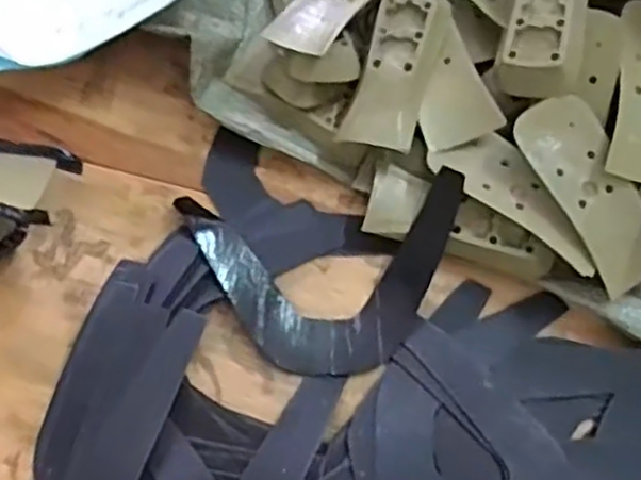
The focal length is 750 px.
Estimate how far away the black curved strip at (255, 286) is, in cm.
40.1
